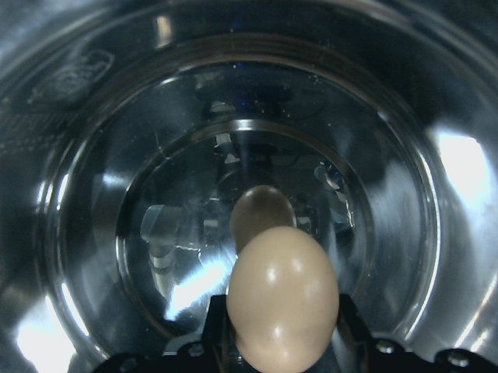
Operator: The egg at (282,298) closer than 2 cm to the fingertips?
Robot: nope
